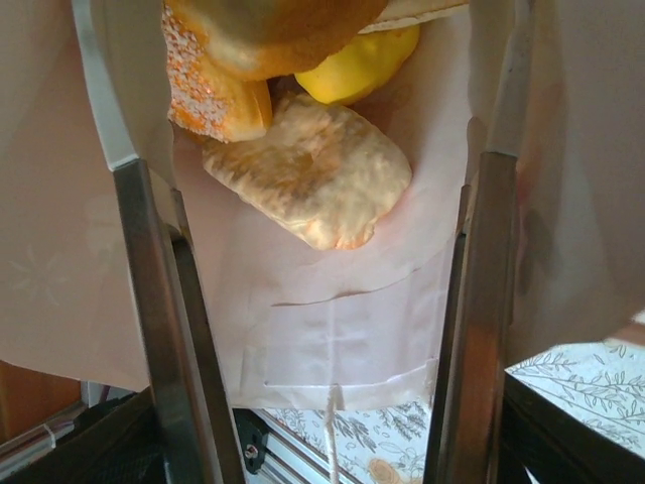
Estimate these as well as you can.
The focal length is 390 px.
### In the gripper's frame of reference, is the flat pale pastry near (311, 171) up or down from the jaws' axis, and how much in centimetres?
up 2.2

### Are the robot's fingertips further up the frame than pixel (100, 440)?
yes

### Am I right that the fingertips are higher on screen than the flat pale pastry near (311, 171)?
no

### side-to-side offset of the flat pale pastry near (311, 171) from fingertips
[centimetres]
left 0.8

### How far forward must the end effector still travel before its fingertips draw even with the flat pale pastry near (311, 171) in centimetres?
10.0

